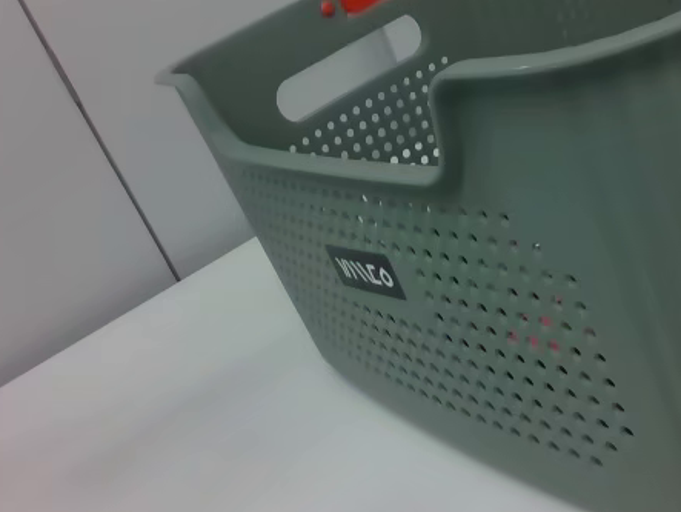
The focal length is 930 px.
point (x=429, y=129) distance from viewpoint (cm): 59.5
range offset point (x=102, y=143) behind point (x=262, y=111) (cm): 25.3
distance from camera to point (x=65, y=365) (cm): 73.8
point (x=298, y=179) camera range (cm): 39.7
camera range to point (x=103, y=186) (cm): 80.0
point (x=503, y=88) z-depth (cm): 24.9
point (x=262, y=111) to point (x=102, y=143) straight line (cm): 29.5
